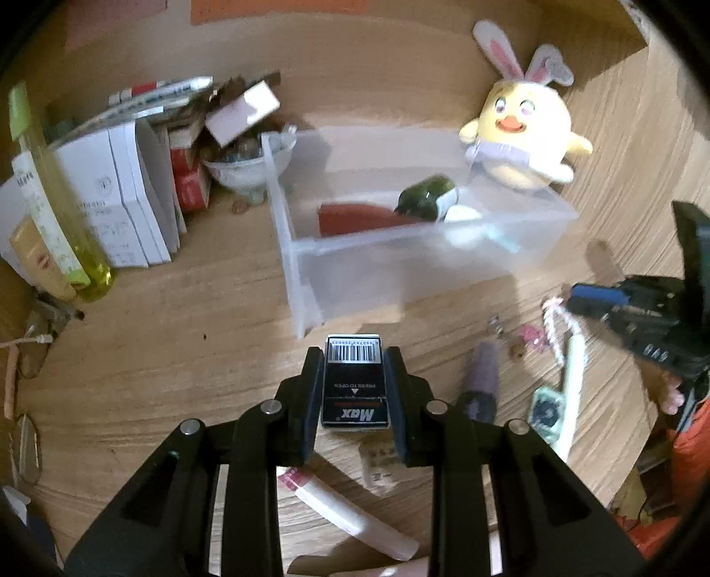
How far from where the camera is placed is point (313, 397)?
0.271 feet

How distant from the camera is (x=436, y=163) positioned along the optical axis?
287 millimetres

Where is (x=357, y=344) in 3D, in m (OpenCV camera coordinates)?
(0.001, 0.027, 0.127)

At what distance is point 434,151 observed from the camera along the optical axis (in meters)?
0.27

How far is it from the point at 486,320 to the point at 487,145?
0.816 feet

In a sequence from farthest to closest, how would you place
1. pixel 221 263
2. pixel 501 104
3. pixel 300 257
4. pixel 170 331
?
pixel 501 104
pixel 221 263
pixel 170 331
pixel 300 257

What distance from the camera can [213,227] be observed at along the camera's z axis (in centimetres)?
24.0

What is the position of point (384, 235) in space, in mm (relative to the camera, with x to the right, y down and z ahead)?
(15, -25, 130)

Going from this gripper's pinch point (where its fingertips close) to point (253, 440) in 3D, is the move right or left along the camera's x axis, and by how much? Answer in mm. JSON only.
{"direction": "left", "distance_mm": 26}

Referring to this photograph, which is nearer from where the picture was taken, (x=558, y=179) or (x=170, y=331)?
(x=170, y=331)

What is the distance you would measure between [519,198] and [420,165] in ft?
0.39

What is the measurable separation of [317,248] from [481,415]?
119 mm

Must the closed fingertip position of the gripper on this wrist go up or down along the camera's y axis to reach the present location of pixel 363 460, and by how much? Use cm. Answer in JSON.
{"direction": "down", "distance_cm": 5.3}

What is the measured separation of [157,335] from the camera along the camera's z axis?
0.527 feet

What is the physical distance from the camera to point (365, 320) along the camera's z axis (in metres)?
0.19

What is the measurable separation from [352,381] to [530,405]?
0.448ft

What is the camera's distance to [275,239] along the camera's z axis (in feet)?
0.77

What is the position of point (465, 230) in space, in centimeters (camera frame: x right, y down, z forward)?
(6.4, -3.3, 14.7)

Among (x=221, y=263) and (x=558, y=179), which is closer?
(x=221, y=263)

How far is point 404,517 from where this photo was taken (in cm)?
10.5

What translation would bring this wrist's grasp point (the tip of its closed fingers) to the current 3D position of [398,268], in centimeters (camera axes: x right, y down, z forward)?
(2.5, -4.5, 2.6)

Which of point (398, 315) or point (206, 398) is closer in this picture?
point (206, 398)

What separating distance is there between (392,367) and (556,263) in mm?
270

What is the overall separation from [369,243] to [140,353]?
0.18 metres

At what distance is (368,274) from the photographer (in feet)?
0.50

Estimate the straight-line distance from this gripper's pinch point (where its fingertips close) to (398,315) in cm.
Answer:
7.1

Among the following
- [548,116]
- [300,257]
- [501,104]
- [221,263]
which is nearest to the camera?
[300,257]
